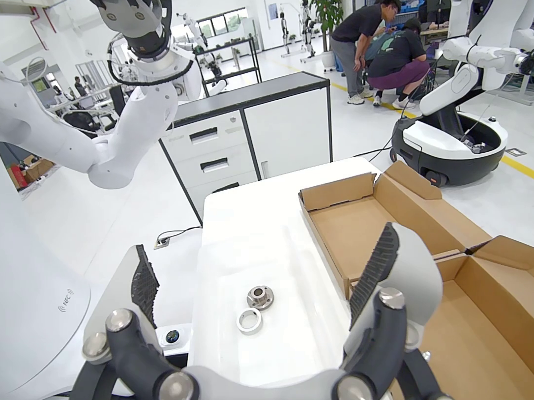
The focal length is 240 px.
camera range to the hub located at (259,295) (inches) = 19.1
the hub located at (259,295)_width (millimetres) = 51
